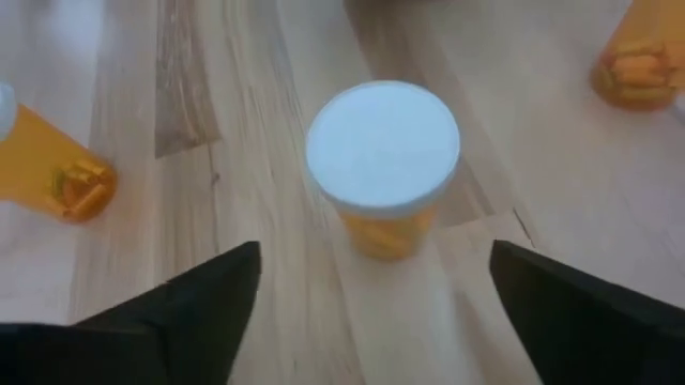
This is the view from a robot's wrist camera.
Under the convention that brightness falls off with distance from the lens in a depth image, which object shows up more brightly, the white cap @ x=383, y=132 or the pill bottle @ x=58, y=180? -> the white cap
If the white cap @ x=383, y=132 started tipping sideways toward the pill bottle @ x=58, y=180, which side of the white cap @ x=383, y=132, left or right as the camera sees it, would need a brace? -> left
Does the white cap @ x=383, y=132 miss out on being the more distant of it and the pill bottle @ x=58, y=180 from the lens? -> yes
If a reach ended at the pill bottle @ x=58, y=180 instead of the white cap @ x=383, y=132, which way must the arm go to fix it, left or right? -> right
